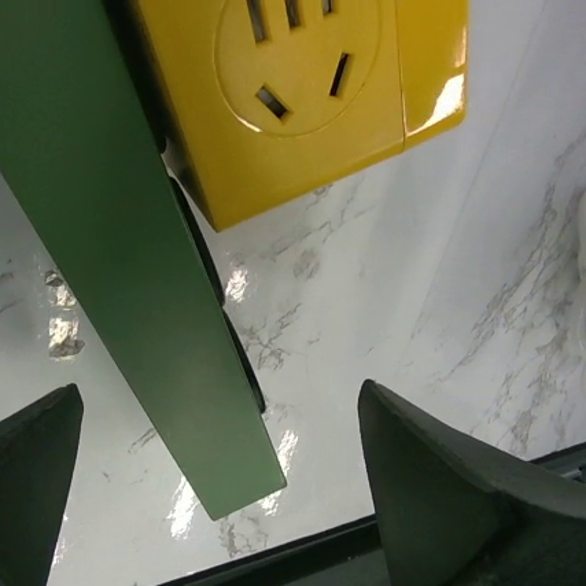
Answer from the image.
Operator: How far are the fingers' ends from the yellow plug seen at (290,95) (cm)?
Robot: 8 cm
